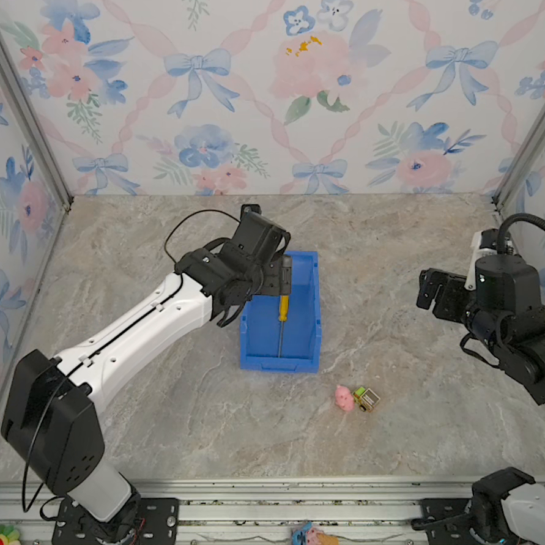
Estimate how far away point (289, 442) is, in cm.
84.0
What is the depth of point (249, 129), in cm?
110.5
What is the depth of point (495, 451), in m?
0.830
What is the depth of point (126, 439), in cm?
84.4
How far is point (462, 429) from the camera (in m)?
0.852
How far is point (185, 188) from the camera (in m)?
1.237
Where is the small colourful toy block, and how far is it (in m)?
(366, 399), 0.852 m
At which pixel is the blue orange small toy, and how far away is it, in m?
(313, 540), 0.713 m
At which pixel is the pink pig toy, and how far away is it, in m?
(343, 397), 0.861 m
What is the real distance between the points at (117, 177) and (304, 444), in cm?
80.3
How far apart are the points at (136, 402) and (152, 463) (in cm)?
11.9
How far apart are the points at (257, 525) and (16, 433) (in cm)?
48.1
